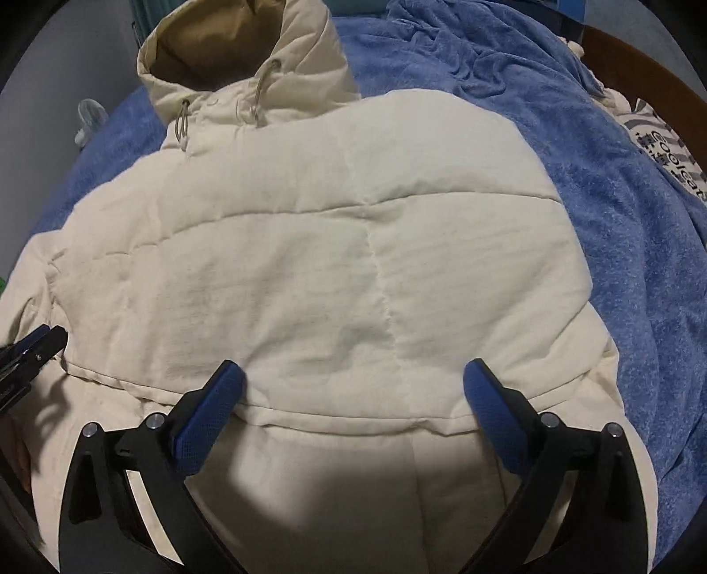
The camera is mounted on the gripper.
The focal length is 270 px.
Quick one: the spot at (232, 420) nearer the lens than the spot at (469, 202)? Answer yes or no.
yes
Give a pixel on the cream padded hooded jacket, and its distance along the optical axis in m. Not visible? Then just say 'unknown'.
(309, 264), 0.12 m
